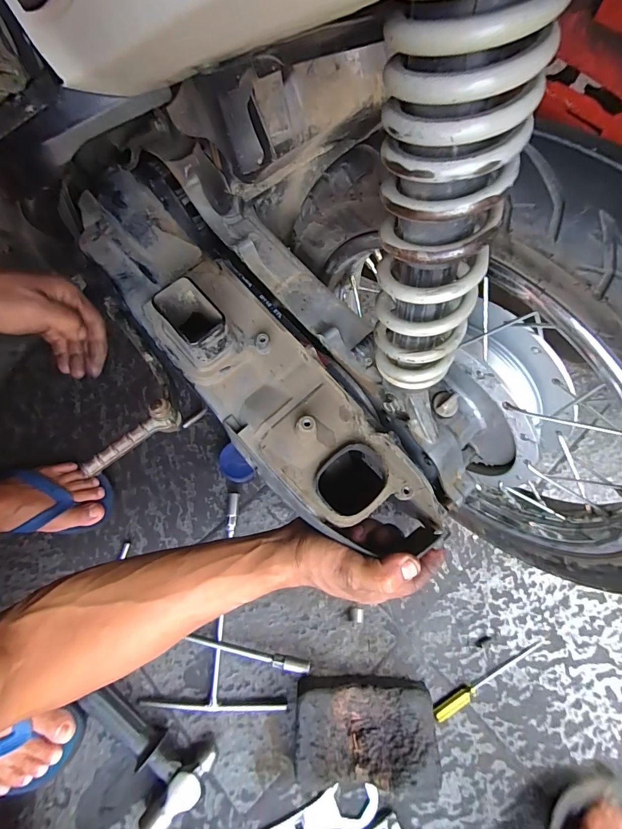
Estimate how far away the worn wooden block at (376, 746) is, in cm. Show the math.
Edge pixels: (295, 740), (437, 740)
True size parallel to the image plane ≈ 18.1 cm
Size in the image = 437 - 295 = 142 px
Focal length ≈ 400 px
Depth = focal length * true size / size in the image = 400 * 18.1 / 142 = 51.0 cm
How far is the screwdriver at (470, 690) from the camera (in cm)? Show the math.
Edge pixels: (434, 717), (541, 638)
True size parallel to the image plane ≈ 18.6 cm
Size in the image = sqrt((541 - 434)^2 + (717 - 638)^2) = 133 px
Depth = focal length * true size / size in the image = 400 * 18.6 / 133 = 55.9 cm
